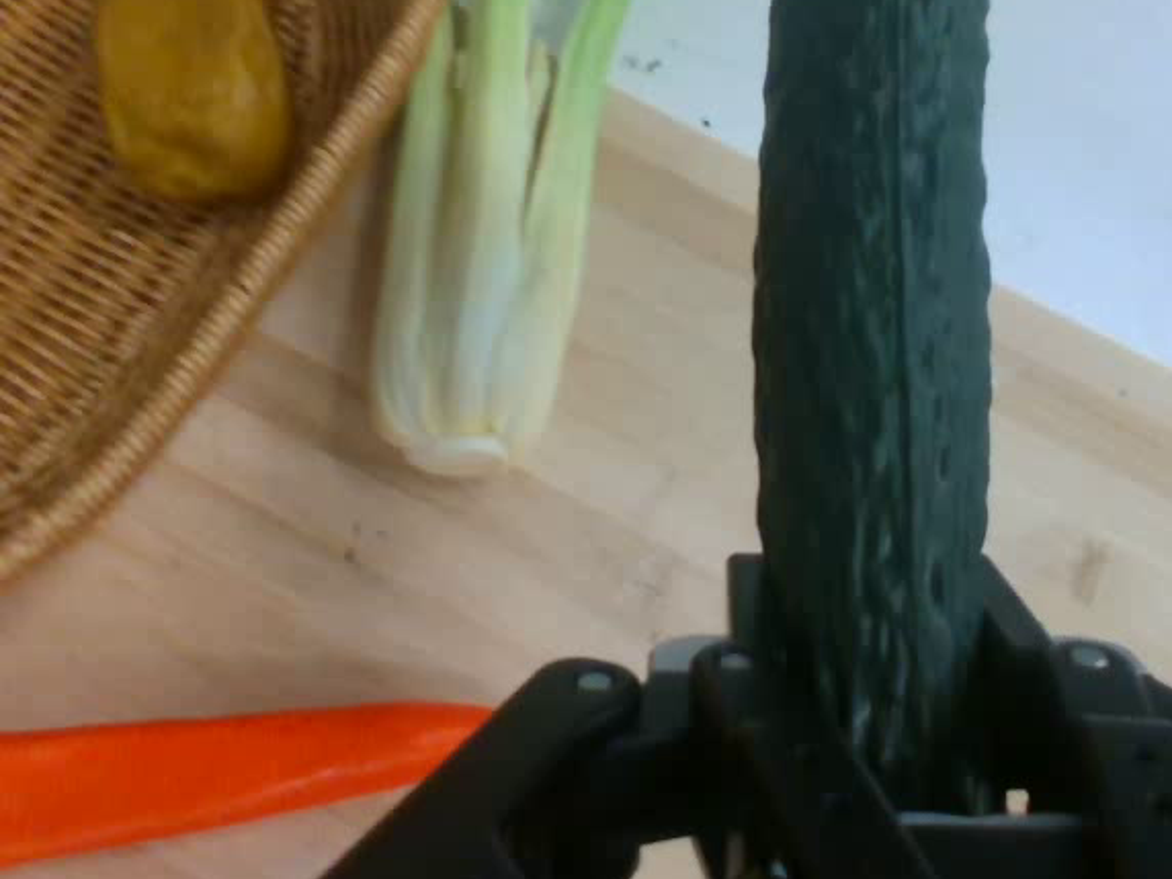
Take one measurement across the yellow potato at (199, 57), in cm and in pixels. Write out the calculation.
Real size ≈ 5.1 cm
Opposite edges: (98, 71), (284, 46)
Size in the image = √((284 - 98)² + (71 - 46)²) = 188 px
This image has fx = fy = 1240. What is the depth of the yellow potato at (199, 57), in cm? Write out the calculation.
Distance = focal length × real size / size in the image = 1240 × 5.1 / 188 = 33.6 cm
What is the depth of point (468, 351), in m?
0.350
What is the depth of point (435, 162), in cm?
37.6
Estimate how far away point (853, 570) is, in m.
0.143
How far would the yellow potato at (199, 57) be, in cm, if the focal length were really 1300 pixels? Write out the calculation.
Distance = focal length × real size / size in the image = 1300 × 5.1 / 188 = 35.3 cm
